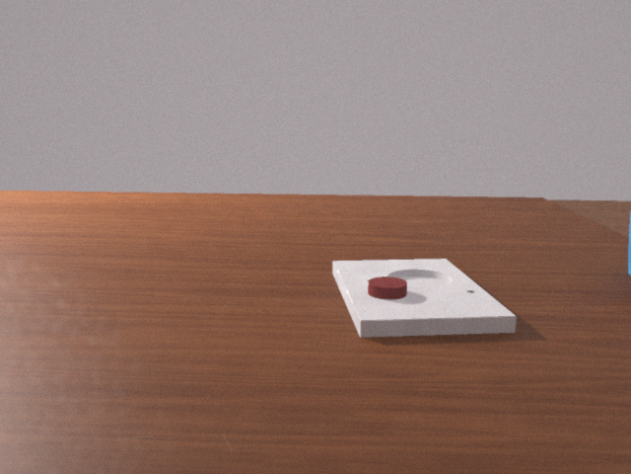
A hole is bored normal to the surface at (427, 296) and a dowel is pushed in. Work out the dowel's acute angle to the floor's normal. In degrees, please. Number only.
0

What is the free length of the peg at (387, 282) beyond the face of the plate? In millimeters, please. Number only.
7

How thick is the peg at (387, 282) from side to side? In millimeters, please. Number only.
24

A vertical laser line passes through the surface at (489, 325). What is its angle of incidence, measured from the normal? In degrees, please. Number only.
90

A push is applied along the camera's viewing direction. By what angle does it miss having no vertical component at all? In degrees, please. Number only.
13

